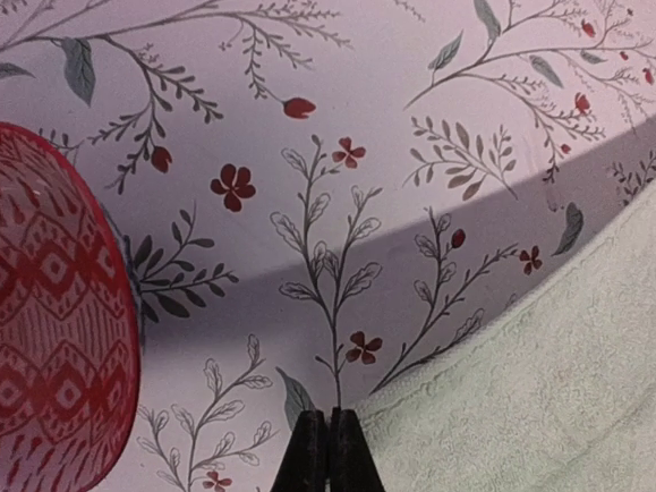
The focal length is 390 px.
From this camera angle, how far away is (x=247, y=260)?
0.464 feet

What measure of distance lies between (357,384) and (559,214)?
0.118 metres

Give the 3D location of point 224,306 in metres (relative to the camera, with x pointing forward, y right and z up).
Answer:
(0.141, -0.039, -0.023)

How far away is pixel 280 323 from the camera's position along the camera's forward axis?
0.469 ft

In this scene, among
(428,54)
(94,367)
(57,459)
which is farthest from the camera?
(428,54)

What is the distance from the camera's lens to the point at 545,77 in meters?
0.156

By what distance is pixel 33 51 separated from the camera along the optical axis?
0.419 ft

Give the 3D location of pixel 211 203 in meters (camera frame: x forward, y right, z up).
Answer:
(0.140, -0.044, 0.016)

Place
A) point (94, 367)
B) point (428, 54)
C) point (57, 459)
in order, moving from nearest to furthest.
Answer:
point (57, 459) < point (94, 367) < point (428, 54)

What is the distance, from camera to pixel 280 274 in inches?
5.63

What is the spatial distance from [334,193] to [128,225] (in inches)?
3.19

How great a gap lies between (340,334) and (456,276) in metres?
0.052

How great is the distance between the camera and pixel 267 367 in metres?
0.143

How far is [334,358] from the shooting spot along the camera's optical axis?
0.146 m

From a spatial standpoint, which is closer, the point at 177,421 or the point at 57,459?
the point at 57,459

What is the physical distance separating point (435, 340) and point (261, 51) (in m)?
0.137

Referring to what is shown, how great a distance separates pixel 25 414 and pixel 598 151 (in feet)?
0.930

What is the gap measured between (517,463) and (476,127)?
0.153m

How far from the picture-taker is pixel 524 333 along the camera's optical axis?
6.12 inches

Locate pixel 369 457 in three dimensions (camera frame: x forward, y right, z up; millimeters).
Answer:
(73, 9, -44)

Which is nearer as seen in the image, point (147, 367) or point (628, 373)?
point (147, 367)

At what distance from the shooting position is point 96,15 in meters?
0.131
